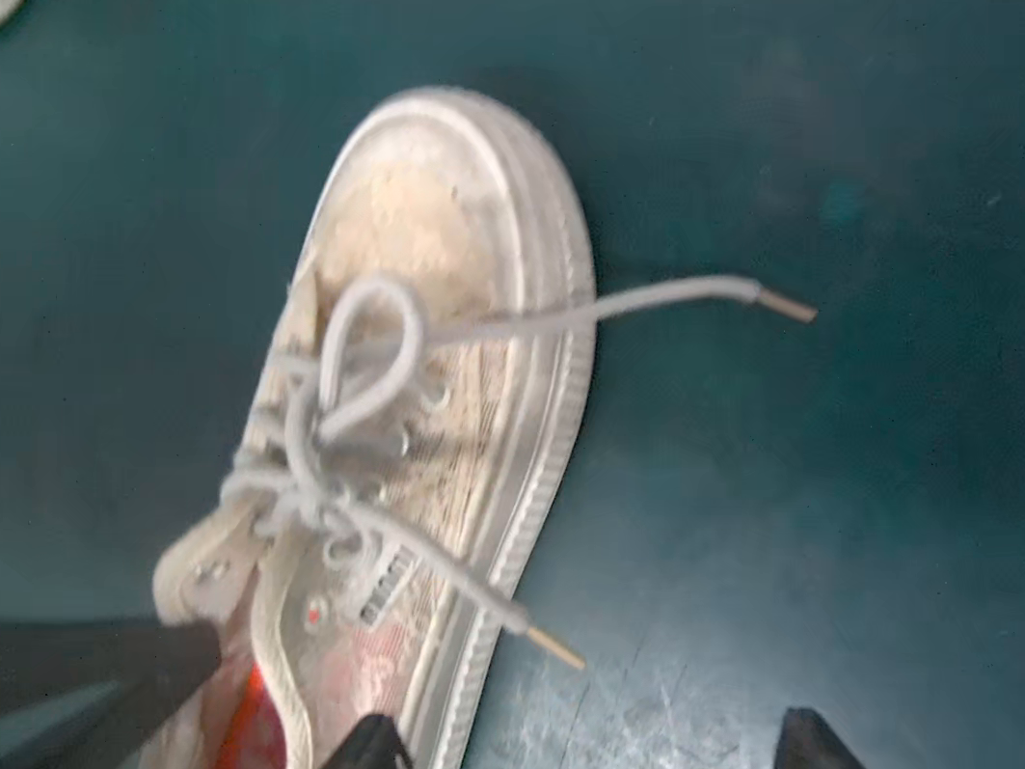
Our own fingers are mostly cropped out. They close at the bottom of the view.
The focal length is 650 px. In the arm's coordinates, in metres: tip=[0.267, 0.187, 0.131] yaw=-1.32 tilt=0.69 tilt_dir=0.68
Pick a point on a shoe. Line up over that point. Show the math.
Shoe: at (354, 560)
Spot straight below the gripper: (704, 618)
Error right in the image ~ -0.089 m
Error up in the image ~ 0.019 m
Image right, in the arm's axes = (cos(yaw), sin(yaw)) = (cos(-1.32), sin(-1.32)) = (0.248, -0.969)
Image up, in the arm's axes = (-sin(yaw), cos(yaw)) = (0.969, 0.248)
Move = error right * image right + error up * image up = -0.089 * (0.248, -0.969) + 0.019 * (0.969, 0.248) = (-0.004, 0.091) m
Target = tip + move = (0.267, 0.187) + (-0.004, 0.091) = (0.263, 0.278) m
Length of the move = sqrt((-0.004)**2 + 0.091**2) = 0.091 m
Already lined up (within 0.02 m)? 0.091 >= 0.02, so no
